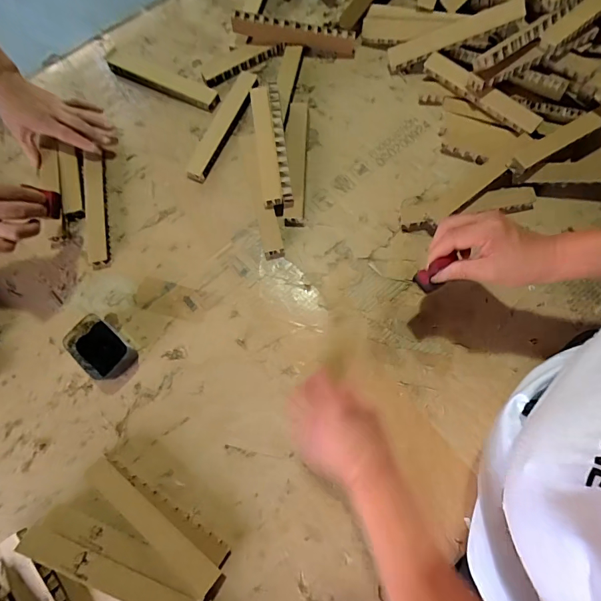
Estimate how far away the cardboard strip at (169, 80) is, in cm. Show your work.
Edge pixels: (106, 56), (217, 103)
Actual span ≈ 19.2 cm
Span in the image = sqrt((217 - 106)^2 + (103 - 56)^2) = 121 px
Focal length ≈ 390 px
Distance from the camera = focal length * actual span / span in the image = 390 * 19.2 / 121 = 61.9 cm
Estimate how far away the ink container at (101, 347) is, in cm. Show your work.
Edge pixels: (76, 325), (123, 374)
Actual span ≈ 9.2 cm
Span in the image = sqrt((123 - 76)^2 + (374 - 325)^2) = 68 px
Distance from the camera = focal length * actual span / span in the image = 390 * 9.2 / 68 = 52.8 cm
